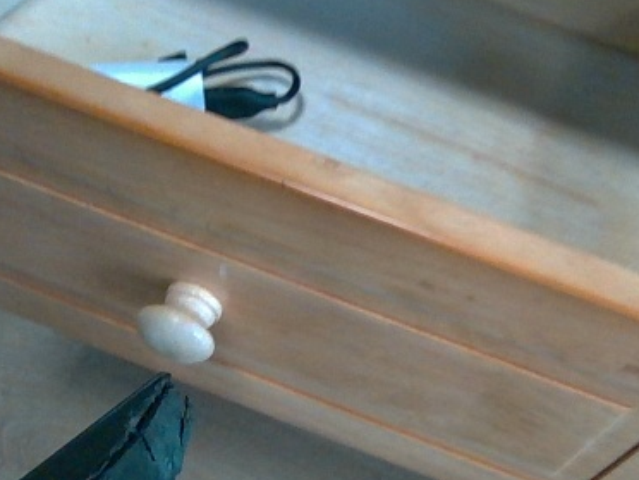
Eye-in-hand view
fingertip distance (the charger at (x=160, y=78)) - 24 cm
